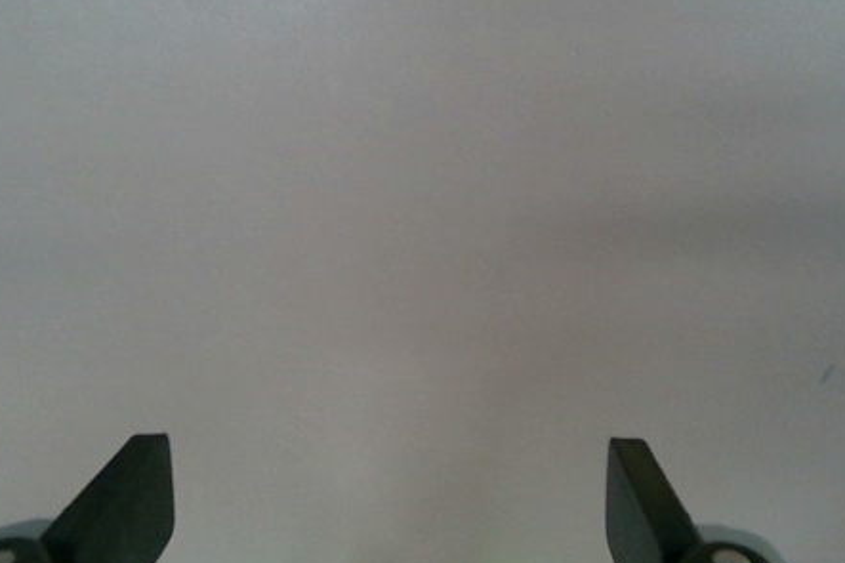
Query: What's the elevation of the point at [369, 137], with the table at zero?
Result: It's 0.0 centimetres up.
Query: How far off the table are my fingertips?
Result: The drop is 46.5 centimetres.
